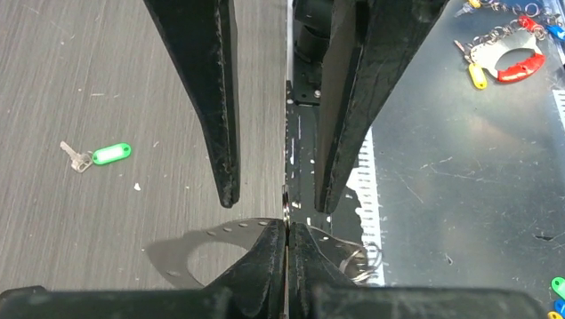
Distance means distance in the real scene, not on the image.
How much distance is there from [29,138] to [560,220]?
2.468 ft

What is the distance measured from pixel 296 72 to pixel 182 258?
1.056ft

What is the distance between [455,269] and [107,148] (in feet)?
1.60

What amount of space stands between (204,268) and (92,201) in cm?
16.5

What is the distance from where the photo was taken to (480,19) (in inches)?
27.92

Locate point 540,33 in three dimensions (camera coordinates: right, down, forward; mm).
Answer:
(481, -235, 712)

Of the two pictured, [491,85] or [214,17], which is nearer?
[214,17]

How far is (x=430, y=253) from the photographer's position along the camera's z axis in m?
0.50

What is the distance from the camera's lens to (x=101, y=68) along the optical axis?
566mm

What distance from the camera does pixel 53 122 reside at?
0.52 meters

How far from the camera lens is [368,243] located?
1.638ft

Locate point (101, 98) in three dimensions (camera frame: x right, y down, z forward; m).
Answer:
(-0.252, -0.085, 0.545)

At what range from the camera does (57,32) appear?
0.58 metres

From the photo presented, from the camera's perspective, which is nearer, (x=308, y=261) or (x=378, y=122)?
(x=308, y=261)

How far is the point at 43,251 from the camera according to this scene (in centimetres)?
44.7

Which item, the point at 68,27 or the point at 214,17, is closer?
the point at 214,17

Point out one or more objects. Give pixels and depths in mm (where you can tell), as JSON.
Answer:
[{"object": "green-headed key", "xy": [109, 153], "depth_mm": 506}, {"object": "keyring", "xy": [287, 215]}]

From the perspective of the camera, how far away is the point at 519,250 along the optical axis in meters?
0.52
